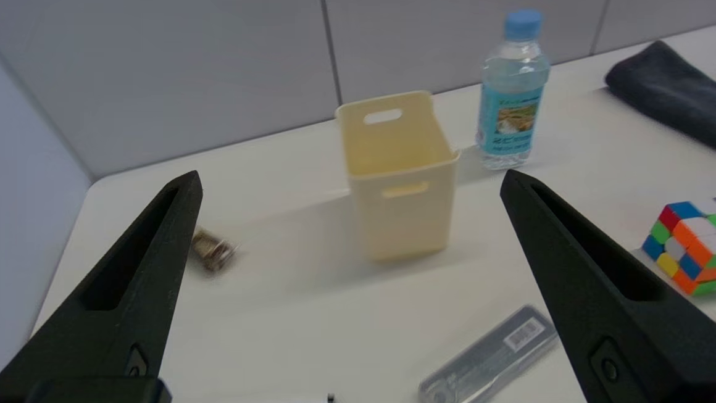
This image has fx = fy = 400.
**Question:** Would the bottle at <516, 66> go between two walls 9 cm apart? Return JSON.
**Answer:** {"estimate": true}

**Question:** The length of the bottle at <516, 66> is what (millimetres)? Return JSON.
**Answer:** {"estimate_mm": 177}

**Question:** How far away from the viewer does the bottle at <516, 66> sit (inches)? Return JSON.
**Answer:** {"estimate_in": 15.5}

